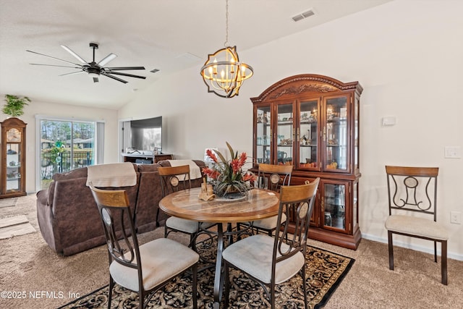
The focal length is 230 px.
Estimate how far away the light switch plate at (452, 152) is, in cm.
252.3
